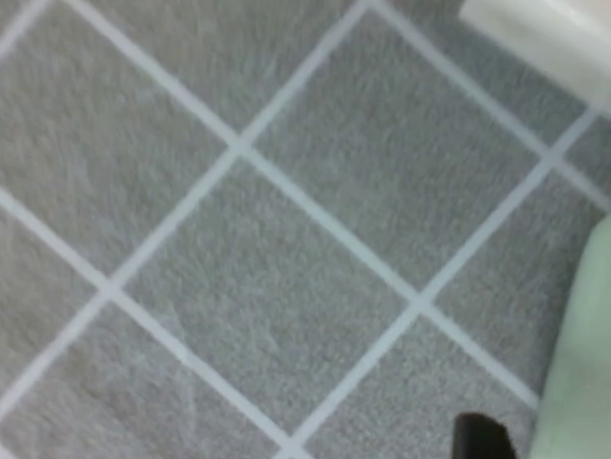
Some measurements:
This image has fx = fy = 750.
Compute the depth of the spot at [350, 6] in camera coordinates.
about 153 mm
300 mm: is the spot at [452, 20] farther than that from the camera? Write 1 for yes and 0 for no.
0
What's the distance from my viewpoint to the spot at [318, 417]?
about 149 mm
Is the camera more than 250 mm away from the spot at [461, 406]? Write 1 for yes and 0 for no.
0
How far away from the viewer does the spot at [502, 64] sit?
about 152 mm
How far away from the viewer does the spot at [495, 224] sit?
about 150 mm
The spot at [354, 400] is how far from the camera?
about 149 mm
